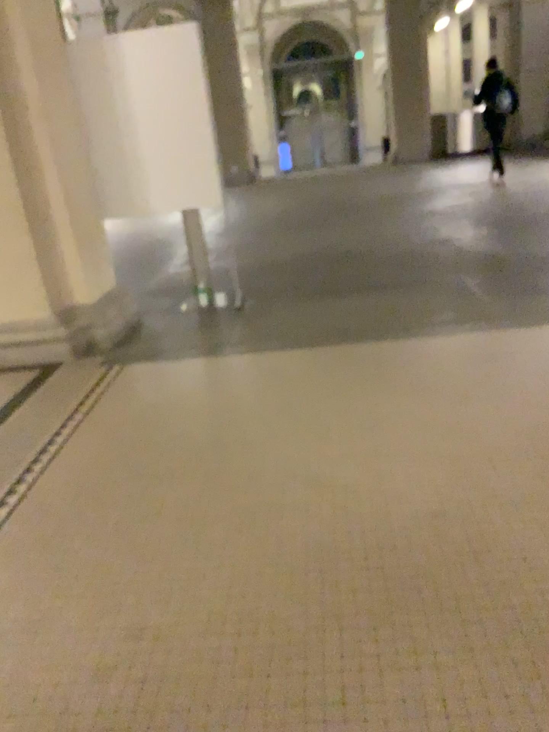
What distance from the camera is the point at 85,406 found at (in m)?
3.08

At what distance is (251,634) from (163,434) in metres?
1.24

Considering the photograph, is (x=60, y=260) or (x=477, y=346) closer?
(x=477, y=346)

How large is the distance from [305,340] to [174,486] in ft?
5.11

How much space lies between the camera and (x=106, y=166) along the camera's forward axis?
4.48 metres

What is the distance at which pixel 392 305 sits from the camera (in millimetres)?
4098

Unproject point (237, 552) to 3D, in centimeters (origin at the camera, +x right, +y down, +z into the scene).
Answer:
(-11, 60, 189)

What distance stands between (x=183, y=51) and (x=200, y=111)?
0.39 meters

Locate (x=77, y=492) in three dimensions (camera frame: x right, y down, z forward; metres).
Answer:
(-0.74, 0.51, 2.33)

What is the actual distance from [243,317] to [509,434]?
88.7 inches

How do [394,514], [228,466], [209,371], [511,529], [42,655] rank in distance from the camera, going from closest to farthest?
[42,655], [511,529], [394,514], [228,466], [209,371]

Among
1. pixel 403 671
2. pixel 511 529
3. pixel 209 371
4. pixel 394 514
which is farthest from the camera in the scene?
pixel 209 371

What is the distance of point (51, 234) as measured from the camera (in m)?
3.88

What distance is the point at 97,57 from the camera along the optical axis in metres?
4.27

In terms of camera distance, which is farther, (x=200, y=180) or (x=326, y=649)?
(x=200, y=180)

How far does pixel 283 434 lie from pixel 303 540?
0.70 m

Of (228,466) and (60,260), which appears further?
(60,260)

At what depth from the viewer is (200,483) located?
7.50ft

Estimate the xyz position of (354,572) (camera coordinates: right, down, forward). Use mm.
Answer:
(231, 608, 1751)

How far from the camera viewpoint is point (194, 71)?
4.23m

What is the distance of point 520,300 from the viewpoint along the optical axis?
394 centimetres

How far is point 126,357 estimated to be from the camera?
3762mm

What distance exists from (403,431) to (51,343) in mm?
2468
